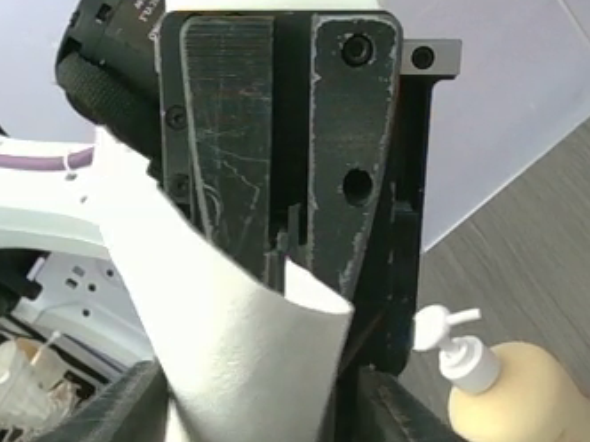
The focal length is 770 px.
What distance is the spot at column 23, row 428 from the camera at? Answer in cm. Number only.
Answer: 86.7
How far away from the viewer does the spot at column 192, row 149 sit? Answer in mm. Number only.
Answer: 184
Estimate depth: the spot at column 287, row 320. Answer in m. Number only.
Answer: 0.124
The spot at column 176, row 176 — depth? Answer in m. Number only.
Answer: 0.198
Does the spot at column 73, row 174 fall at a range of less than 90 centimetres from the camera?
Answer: Yes
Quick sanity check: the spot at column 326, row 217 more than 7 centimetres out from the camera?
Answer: Yes
